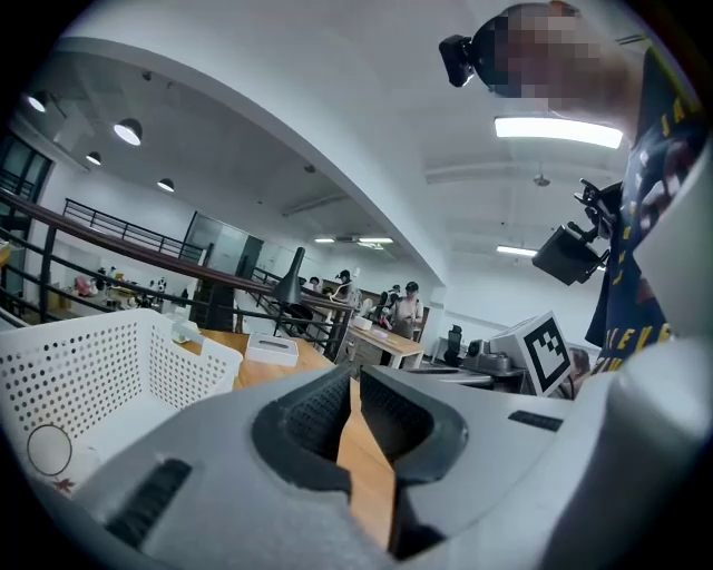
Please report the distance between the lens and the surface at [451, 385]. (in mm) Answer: roughly 69 mm
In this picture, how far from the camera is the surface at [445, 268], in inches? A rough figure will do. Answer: roughly 159 in
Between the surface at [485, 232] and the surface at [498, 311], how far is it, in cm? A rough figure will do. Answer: roughly 198 cm
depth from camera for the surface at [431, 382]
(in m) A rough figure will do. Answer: roughly 0.08 m
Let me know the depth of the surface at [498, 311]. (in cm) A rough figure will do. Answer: roughly 339 cm
